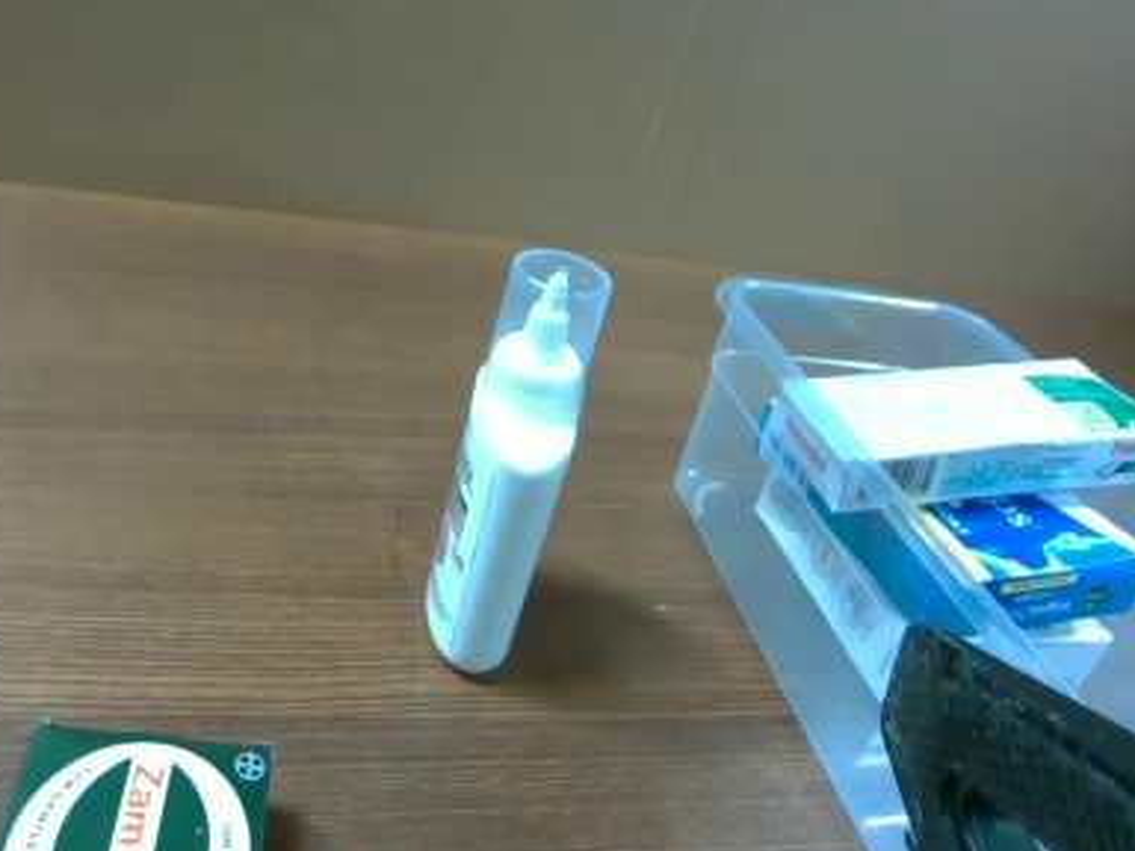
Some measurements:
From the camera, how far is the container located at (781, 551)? 346 millimetres from the camera.
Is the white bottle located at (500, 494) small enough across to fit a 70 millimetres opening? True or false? True.
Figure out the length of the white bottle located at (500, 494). close to 139 millimetres
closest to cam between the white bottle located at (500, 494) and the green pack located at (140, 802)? Pretty sure it's the green pack.
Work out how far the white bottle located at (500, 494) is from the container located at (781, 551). It's about 132 millimetres.
